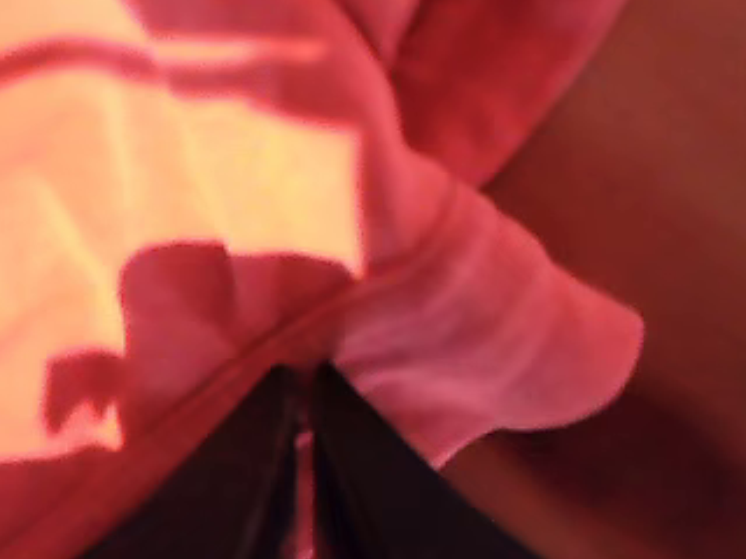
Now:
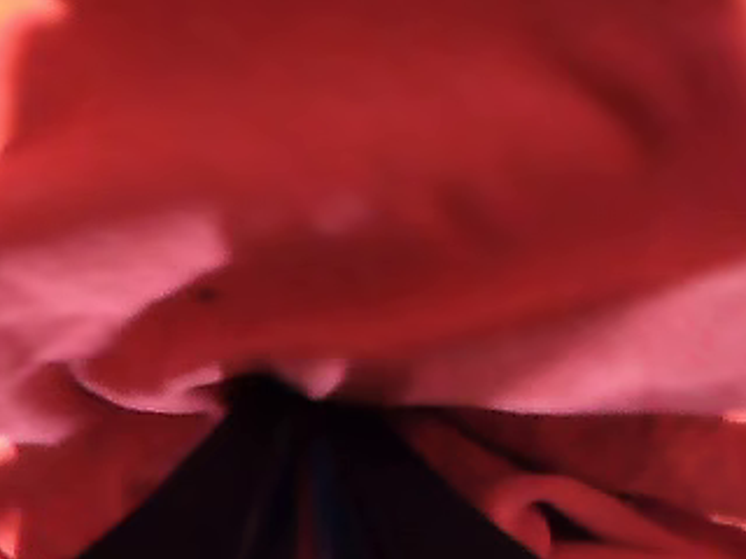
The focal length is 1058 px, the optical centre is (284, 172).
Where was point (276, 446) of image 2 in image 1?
on the gripper
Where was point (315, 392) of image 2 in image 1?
moved
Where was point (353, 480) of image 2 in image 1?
on the gripper
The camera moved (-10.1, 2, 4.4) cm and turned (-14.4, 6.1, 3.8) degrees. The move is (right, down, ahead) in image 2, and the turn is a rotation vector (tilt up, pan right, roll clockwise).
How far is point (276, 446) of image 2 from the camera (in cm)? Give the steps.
In image 1: it moves with the camera, so can't triangulate
Depth by eye ≈ 10.8 cm
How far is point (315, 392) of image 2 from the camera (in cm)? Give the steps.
In image 1: it moved, so can't triangulate
Depth by eye ≈ 11.8 cm
